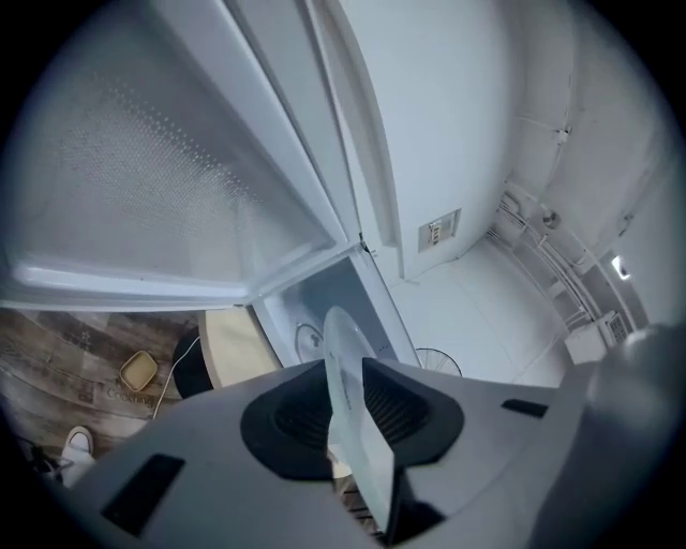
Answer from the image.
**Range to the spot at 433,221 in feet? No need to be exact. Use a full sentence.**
The picture puts the spot at 433,221 at a depth of 5 ft.

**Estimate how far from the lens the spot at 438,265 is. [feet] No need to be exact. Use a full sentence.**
Seen from the camera, the spot at 438,265 lies at a depth of 7 ft.

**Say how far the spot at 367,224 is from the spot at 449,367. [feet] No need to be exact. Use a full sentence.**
As the crow flies, the spot at 367,224 to the spot at 449,367 is 5 ft.

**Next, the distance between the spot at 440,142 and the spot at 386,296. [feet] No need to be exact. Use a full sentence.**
The 3D distance between the spot at 440,142 and the spot at 386,296 comes to 4 ft.

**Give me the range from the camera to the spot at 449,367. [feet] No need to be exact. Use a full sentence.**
Seen from the camera, the spot at 449,367 lies at a depth of 4 ft.

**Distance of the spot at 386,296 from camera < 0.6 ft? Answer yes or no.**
No.

